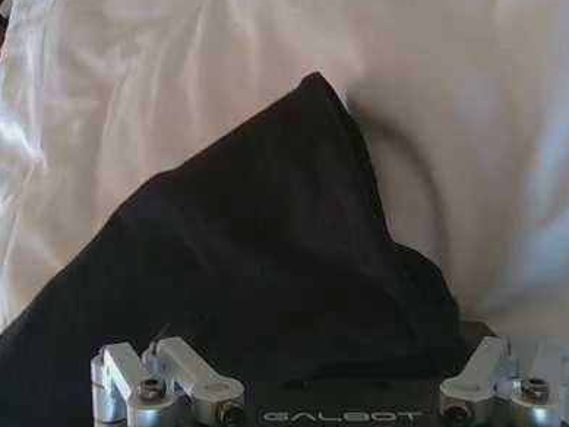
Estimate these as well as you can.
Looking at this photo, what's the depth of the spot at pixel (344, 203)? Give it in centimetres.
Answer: Roughly 21.0 cm.
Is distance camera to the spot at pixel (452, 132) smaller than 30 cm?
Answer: Yes.
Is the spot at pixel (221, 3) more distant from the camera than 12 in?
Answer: Yes.
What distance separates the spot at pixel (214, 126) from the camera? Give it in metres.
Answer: Roughly 0.344 m.
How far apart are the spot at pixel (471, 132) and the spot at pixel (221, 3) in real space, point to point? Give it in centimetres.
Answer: Roughly 24.3 cm.
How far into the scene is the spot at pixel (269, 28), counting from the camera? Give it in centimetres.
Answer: Roughly 33.6 cm.
